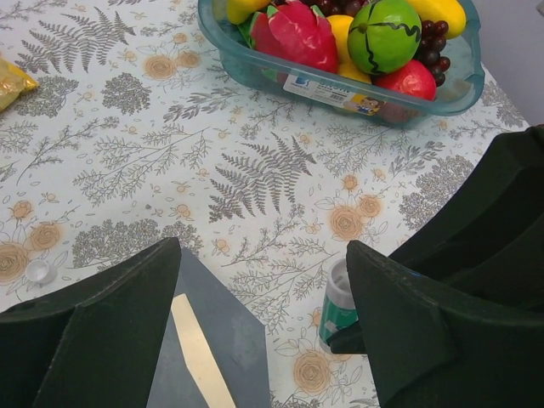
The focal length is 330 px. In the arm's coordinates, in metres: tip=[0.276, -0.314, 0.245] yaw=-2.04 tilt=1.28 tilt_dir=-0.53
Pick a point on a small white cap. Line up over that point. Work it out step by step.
Small white cap: at (40, 272)
Going straight down, the gripper lands at: (220, 302)
Offset right in the picture ≈ -0.174 m
Offset up in the picture ≈ 0.022 m
Picture right, in the arm's axes = (cos(yaw), sin(yaw)) = (cos(-2.04), sin(-2.04)) = (-0.452, -0.892)
Picture up, in the arm's axes = (-sin(yaw), cos(yaw)) = (0.892, -0.452)
Move = offset right × picture right + offset up × picture up = -0.174 × (-0.452, -0.892) + 0.022 × (0.892, -0.452) = (0.098, 0.145) m
Goal = tip + move = (0.276, -0.314) + (0.098, 0.145) = (0.374, -0.169) m
Distance to move = √(0.098² + 0.145²) = 0.175 m
Lined up before moving (within 0.02 m)? 0.175 ≥ 0.02, so no
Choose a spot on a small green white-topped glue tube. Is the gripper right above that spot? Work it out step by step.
Small green white-topped glue tube: at (338, 314)
Going straight down, the gripper lands at: (220, 302)
Offset right in the picture ≈ 0.040 m
Offset up in the picture ≈ -0.027 m
Picture right, in the arm's axes = (cos(yaw), sin(yaw)) = (cos(-2.04), sin(-2.04)) = (-0.452, -0.892)
Picture up, in the arm's axes = (-sin(yaw), cos(yaw)) = (0.892, -0.452)
Move = offset right × picture right + offset up × picture up = 0.040 × (-0.452, -0.892) + (-0.027) × (0.892, -0.452) = (-0.042, -0.023) m
Goal = tip + move = (0.276, -0.314) + (-0.042, -0.023) = (0.234, -0.337) m
Distance to move = √((-0.042)² + (-0.023)²) = 0.048 m
Lined up (within 0.02 m)? 0.048 ≥ 0.02, so no
